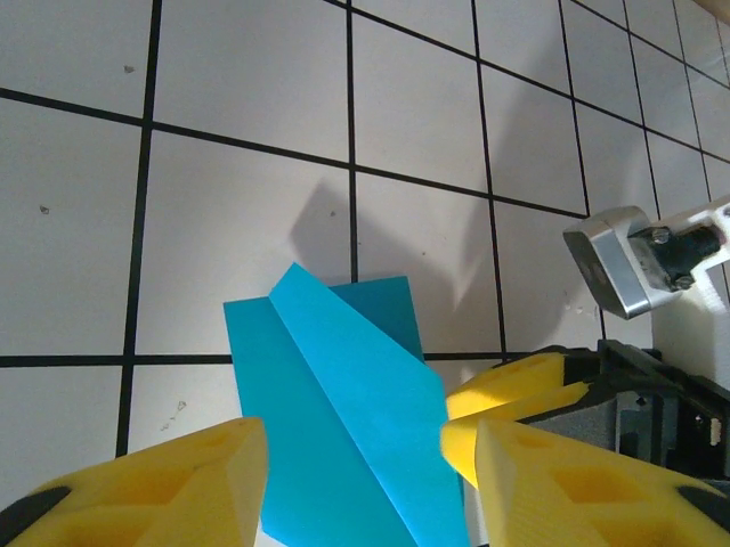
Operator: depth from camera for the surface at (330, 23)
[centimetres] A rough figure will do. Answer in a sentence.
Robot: Seen from the camera, the surface at (330, 23) lies at a depth of 25cm.
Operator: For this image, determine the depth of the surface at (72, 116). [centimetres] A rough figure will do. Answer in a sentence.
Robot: Measured from the camera, the surface at (72, 116) is 18cm away.
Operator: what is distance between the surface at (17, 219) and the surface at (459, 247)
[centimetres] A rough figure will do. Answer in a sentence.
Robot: The surface at (17, 219) and the surface at (459, 247) are 21cm apart.
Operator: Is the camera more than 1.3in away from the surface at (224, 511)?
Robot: Yes
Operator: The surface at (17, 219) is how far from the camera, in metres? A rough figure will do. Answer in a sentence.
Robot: The surface at (17, 219) has a depth from the camera of 0.16m.
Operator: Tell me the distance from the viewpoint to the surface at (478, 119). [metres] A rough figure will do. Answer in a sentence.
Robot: The surface at (478, 119) appears at a camera distance of 0.30m.
